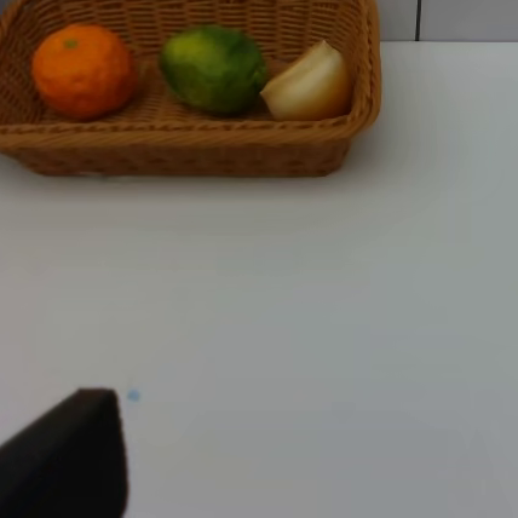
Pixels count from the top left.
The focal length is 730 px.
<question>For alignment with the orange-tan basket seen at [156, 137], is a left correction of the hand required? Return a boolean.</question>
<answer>true</answer>
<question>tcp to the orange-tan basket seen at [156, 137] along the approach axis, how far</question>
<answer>0.372 m</answer>
